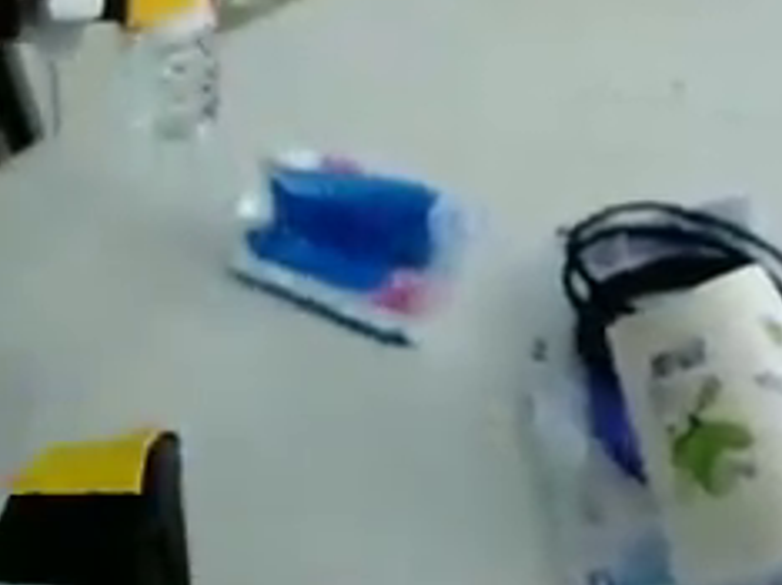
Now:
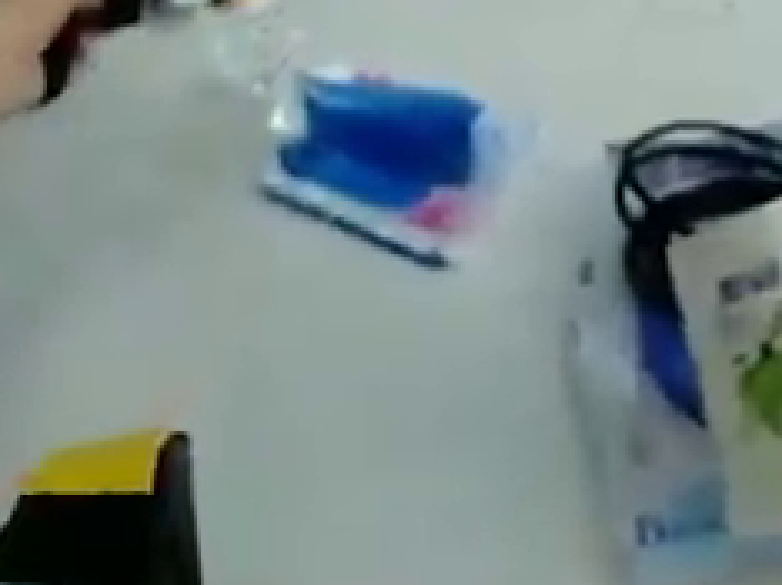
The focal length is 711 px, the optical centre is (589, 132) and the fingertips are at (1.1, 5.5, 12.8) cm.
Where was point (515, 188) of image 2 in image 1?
[472, 270]
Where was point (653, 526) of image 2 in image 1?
[603, 579]
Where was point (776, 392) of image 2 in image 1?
[706, 457]
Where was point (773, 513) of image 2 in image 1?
[710, 565]
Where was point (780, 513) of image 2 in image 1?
[716, 565]
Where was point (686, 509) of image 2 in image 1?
[635, 564]
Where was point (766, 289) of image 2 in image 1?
[693, 365]
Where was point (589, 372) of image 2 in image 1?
[544, 440]
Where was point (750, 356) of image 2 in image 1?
[680, 425]
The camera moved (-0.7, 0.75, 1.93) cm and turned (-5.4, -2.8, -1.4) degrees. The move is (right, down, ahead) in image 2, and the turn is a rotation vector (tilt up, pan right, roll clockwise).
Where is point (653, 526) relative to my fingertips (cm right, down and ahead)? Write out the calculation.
Match in image 1: (603, 579)
Lens distortion: too large to triangulate
Depth ≈ 17.9 cm
Right of the camera ≈ 1.8 cm
Down from the camera ≈ 11.2 cm
From the fingertips = (right, down, depth) - fingertips = (1.8, 11.2, 17.9) - (1.1, 5.5, 12.8) = (0.7, 5.7, 5.1) cm
Would the fingertips close on that exact spot? no
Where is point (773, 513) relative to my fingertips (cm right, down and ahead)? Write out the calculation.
Match in image 1: (710, 565)
Lens distortion: too large to triangulate
Depth ≈ 15.0 cm
Right of the camera ≈ 4.5 cm
Down from the camera ≈ 9.2 cm
From the fingertips = (right, down, depth) - fingertips = (4.5, 9.2, 15.0) - (1.1, 5.5, 12.8) = (3.4, 3.7, 2.2) cm
Would the fingertips close on that exact spot? no
